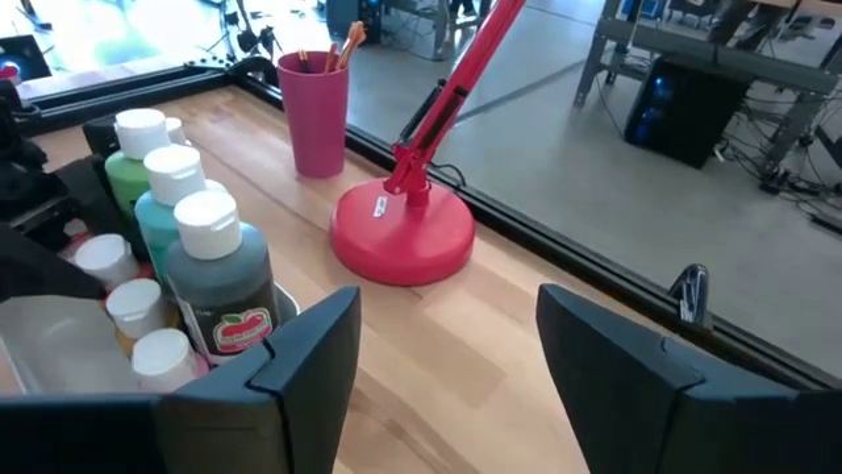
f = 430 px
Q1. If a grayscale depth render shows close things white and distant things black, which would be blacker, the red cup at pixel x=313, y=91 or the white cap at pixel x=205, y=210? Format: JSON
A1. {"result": "the red cup"}

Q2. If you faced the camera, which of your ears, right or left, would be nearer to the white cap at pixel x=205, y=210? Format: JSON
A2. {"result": "right"}

